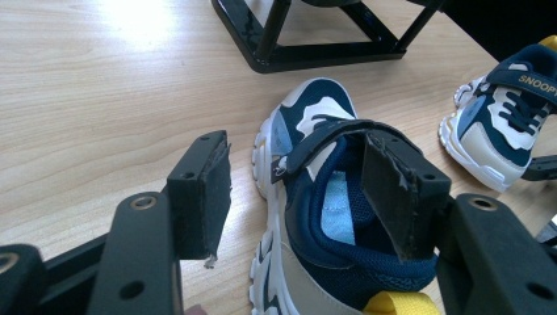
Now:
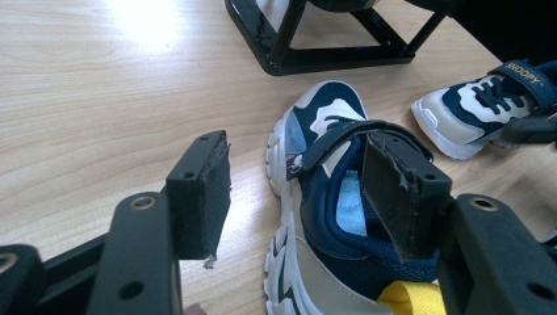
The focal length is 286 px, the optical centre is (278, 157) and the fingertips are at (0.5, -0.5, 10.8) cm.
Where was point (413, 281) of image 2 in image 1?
[399, 291]
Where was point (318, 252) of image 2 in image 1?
[302, 260]
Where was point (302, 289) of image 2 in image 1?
[287, 297]
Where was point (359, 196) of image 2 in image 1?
[347, 198]
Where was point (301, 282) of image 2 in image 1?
[286, 291]
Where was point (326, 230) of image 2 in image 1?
[310, 237]
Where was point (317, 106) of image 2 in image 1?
[304, 105]
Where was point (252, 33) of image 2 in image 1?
[239, 29]
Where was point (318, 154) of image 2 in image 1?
[303, 155]
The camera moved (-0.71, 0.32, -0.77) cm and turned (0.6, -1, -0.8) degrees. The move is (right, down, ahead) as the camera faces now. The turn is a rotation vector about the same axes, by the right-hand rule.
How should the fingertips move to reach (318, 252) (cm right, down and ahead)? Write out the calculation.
Same point in image 1: (302, 260)
Lens distortion: small
Corrected for the turn = (302, 260) rotated by (-0.6, 1, 0.8) degrees = (306, 264)
Disparity in x = 306 − 318 = -12 px
Pixels from centre = 306 − 278 = 28 px
Depth = (focal length × move right − pixels from centre × move ahead) / disparity = (286 × (-0.71) − 28 × (-0.77)) / (-12) = (-203.06 − (-21.56)) / (-12) = -181.5 / (-12) = 15.1 cm
Right of the camera = (x − centre x) × depth / focal length = (318 − 278) × 15.1 / 286 = 2.1 cm
Down from the camera = (y − centre y) × depth / focal length = (252 − 157) × 15.1 / 286 = 5.0 cm
Offset = (right, down, depth) − fingertips = (2.1, 5.0, 15.1) − (0.5, -0.5, 10.8) = (1.6, 5.5, 4.3) cm
Would closing now pinch that exact spot? no
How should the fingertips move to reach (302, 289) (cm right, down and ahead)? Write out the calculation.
Same point in image 1: (287, 297)
Lens distortion: small
Corrected for the turn = (287, 297) rotated by (-0.6, 1, 0.8) degrees = (290, 301)
Disparity in x = 290 − 302 = -12 px
Pixels from centre = 290 − 278 = 12 px
Depth = (focal length × move right − pixels from centre × move ahead) / disparity = (286 × (-0.71) − 12 × (-0.77)) / (-12) = (-203.06 − (-9.24)) / (-12) = -193.82 / (-12) = 16.2 cm
Right of the camera = (x − centre x) × depth / focal length = (302 − 278) × 16.2 / 286 = 1.4 cm
Down from the camera = (y − centre y) × depth / focal length = (289 − 157) × 16.2 / 286 = 7.5 cm
Offset = (right, down, depth) − fingertips = (1.4, 7.5, 16.2) − (0.5, -0.5, 10.8) = (0.9, 8.0, 5.4) cm
Would closing now pinch that exact spot? no
